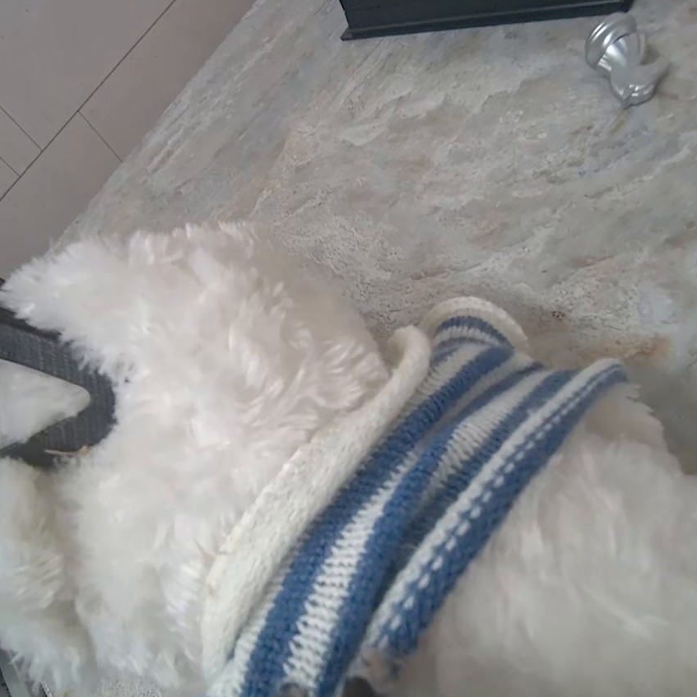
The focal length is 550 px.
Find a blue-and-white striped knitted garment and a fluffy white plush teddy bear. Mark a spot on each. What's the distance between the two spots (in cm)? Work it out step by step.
Blue-and-white striped knitted garment: pixel (370, 573), depth ≈ 10.9 cm
Fluffy white plush teddy bear: pixel (678, 665), depth ≈ 10.9 cm
Offset across the image ≈ 6.3 cm
Depth offset = 10.9 - 10.9 = 0.0 cm
Distance = √(offset across the image² + depth offset²) = √(6.3² + 0.0²) = 6.3 cm
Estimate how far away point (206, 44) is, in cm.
70.0
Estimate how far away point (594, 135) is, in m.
0.325
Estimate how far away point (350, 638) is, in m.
0.105
